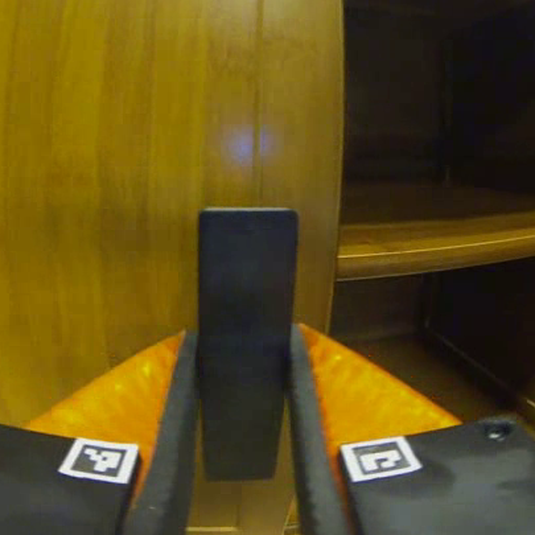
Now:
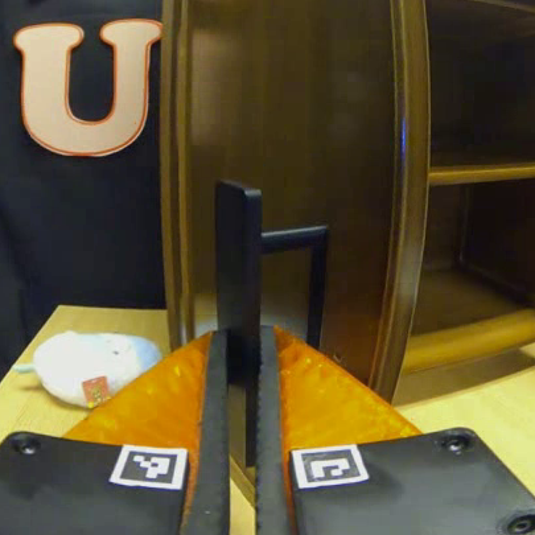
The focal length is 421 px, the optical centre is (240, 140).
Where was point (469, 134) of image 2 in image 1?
[444, 161]
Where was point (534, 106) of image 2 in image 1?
out of view
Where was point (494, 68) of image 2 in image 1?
[483, 52]
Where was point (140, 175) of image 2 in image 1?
hidden
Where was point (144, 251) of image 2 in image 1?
hidden
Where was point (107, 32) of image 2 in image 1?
out of view
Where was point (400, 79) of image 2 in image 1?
moved
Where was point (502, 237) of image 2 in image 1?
[484, 309]
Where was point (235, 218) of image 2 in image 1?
moved
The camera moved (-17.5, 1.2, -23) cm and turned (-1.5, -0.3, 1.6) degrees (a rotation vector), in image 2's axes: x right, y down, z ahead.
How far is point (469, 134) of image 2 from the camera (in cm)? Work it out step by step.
Same point in image 1: (444, 161)
Lens distortion: too large to triangulate
Depth ≈ 74.6 cm
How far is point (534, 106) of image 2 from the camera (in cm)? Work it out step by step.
Same point in image 1: out of view, so can't triangulate
Depth ≈ 55.6 cm
